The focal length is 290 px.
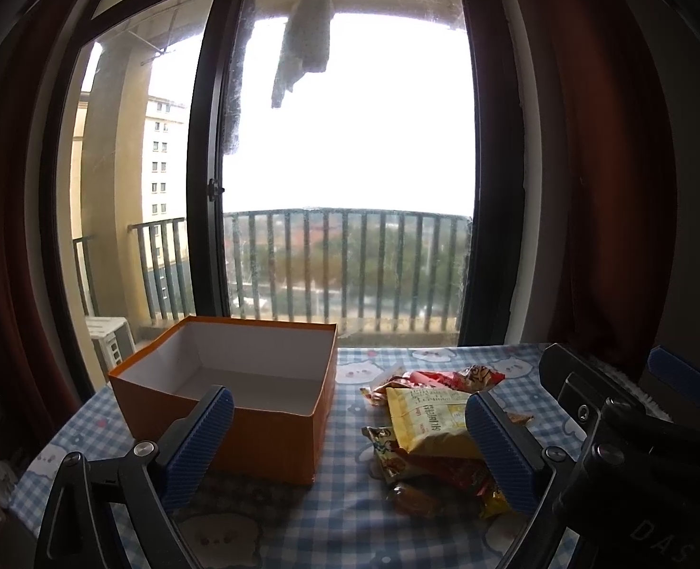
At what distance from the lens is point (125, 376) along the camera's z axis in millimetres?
305

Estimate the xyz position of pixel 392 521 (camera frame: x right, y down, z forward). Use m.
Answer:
(0.045, 0.250, 0.233)

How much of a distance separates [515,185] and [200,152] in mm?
826

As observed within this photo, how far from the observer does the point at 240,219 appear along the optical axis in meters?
0.759

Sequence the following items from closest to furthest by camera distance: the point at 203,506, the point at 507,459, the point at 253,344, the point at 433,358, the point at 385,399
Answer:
1. the point at 507,459
2. the point at 203,506
3. the point at 385,399
4. the point at 253,344
5. the point at 433,358

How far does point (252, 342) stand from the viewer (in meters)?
0.497

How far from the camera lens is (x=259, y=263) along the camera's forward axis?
31.29 inches

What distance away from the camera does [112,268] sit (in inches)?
74.28

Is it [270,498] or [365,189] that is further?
[365,189]

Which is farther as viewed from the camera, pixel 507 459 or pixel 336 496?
pixel 336 496

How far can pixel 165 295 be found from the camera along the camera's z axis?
86.79 inches

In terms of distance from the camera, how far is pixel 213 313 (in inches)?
29.58

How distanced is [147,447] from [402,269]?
78.0 cm

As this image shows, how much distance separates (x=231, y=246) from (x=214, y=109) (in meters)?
0.400

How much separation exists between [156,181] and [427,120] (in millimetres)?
2197

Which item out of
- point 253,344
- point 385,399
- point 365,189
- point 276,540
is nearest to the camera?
point 276,540

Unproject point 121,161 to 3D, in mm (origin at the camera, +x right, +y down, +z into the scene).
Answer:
(-1878, -1072, 1723)

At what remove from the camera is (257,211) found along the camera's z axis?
756 mm

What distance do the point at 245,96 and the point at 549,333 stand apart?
1079 mm

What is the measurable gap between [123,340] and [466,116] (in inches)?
75.19

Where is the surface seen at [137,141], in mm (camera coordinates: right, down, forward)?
(-1831, -1294, 1825)

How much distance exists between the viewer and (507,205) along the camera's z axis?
0.683 metres

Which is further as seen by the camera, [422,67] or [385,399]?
[422,67]
